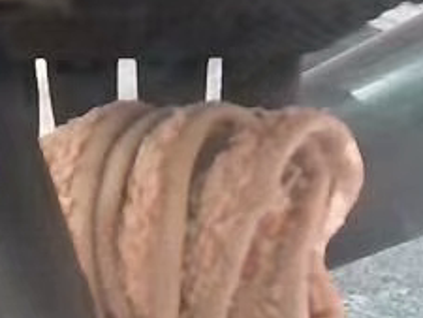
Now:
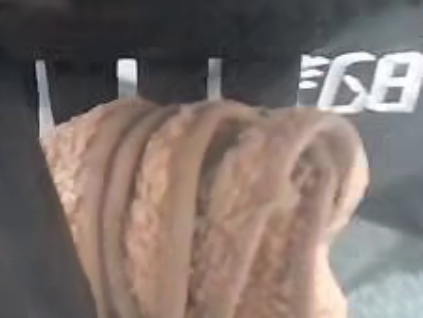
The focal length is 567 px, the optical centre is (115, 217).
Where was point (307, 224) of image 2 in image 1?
moved
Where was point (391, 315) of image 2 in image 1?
out of view
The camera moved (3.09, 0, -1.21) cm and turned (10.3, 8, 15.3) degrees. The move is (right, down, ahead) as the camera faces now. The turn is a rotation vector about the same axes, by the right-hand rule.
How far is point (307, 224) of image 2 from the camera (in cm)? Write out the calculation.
In image 1: it moved, so can't triangulate
Depth by eye: about 7.2 cm
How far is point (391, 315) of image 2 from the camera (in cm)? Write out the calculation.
In image 1: out of view, so can't triangulate
Depth by eye: about 46.5 cm
